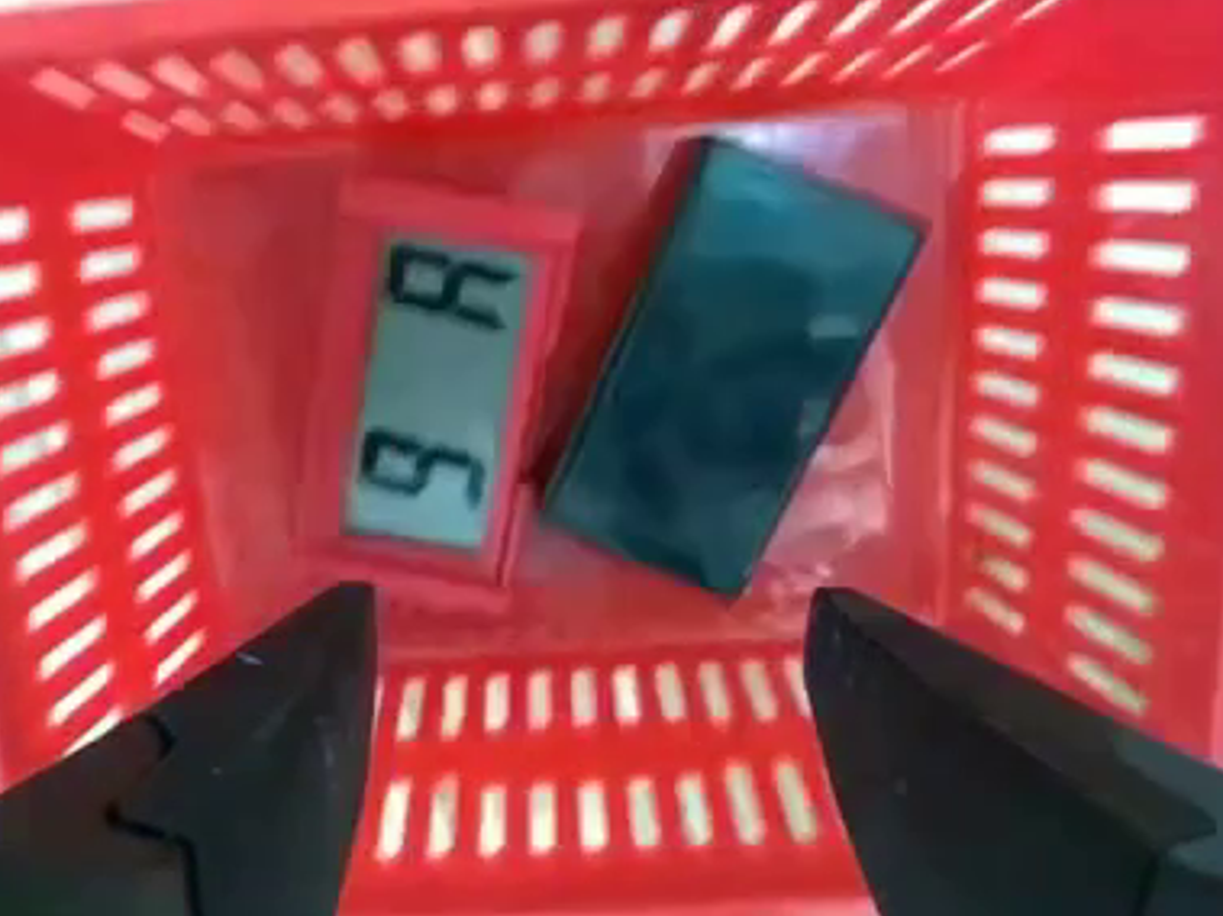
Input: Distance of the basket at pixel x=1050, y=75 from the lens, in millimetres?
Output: ~132 millimetres.
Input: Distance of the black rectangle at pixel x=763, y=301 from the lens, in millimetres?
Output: ~146 millimetres.
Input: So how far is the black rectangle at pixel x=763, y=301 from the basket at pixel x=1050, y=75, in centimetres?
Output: ~4 centimetres.
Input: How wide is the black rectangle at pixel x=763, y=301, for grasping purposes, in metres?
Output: ~0.03 metres.
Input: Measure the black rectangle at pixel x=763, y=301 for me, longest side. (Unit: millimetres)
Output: ~60 millimetres.
